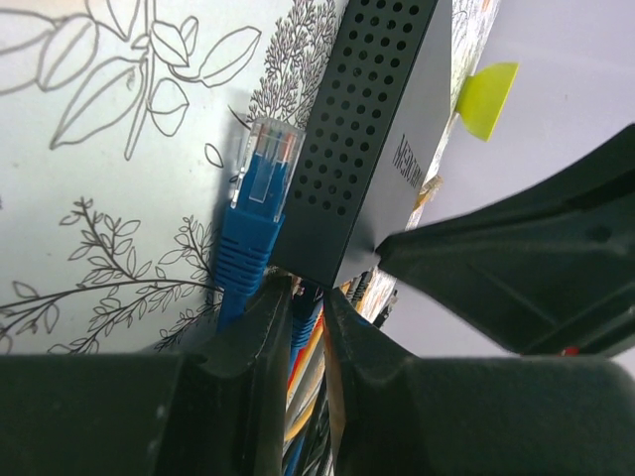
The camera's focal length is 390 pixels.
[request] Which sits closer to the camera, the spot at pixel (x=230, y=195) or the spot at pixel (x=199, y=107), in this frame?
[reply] the spot at pixel (x=199, y=107)
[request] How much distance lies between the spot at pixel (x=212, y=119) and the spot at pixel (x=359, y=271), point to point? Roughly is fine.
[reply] roughly 3in
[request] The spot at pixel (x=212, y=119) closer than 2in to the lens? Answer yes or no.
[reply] no
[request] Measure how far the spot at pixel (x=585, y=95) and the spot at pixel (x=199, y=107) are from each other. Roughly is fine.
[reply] roughly 29in
